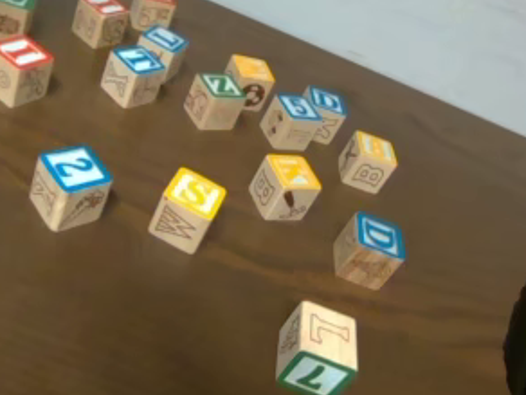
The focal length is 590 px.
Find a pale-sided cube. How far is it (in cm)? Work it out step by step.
Location: (72, 179)
Edges: (32, 196), (111, 178)
Span in the image = √((111 − 32)² + (196 − 178)²) = 81 px
Physical span ≈ 4.3 cm
Depth = focal length × physical span ÷ span in the image = 590 × 4.3 ÷ 81 = 31.3 cm
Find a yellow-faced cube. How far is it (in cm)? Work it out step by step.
Location: (193, 197)
Edges: (169, 242), (204, 177)
Span in the image = √((204 − 169)² + (242 − 177)²) = 74 px
Physical span ≈ 4.1 cm
Depth = focal length × physical span ÷ span in the image = 590 × 4.1 ÷ 74 = 32.7 cm
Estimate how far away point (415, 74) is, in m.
0.610
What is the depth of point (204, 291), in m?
0.314
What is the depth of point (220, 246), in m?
0.343
